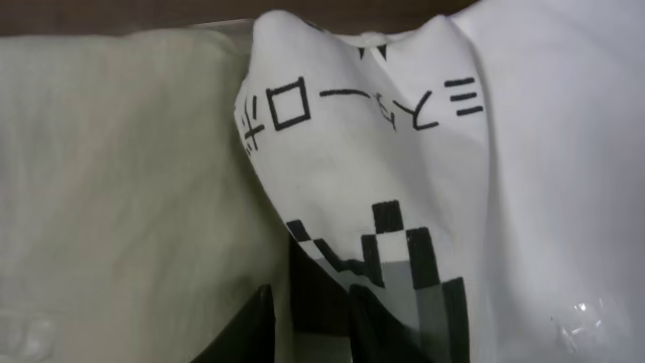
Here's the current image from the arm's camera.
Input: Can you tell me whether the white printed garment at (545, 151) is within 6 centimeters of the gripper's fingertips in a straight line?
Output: No
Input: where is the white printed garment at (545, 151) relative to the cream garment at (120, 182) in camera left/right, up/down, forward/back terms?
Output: Right 15.4 centimeters / up 1.2 centimeters / forward 2.7 centimeters
